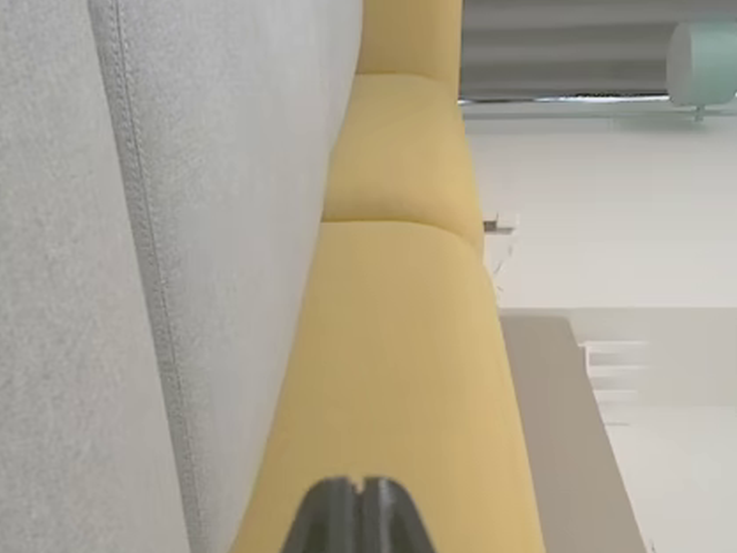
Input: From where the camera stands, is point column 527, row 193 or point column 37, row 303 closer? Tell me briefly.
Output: Closer: point column 37, row 303
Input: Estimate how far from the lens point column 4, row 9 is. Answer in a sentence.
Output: Its depth is about 0.287 m.
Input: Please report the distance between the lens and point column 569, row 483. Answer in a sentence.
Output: It's about 1.482 m away.
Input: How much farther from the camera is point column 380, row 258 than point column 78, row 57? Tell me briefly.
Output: Around 1.194 m, I think.
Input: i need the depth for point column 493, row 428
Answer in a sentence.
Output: It's about 1.121 m away.
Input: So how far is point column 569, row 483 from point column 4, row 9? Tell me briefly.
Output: approx 1.358 m
